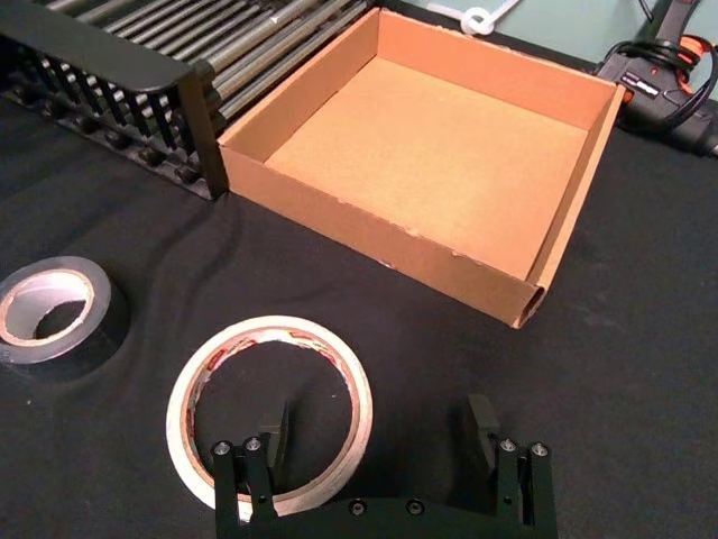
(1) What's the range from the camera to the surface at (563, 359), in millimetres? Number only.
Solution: 228
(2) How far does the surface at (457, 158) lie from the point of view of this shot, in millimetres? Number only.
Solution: 312
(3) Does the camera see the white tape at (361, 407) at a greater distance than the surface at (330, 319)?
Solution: No
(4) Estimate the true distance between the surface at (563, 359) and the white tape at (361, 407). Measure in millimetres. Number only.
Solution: 109
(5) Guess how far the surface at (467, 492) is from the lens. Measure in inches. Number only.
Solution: 7.5
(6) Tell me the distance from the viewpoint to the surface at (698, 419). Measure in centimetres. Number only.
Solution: 21.2
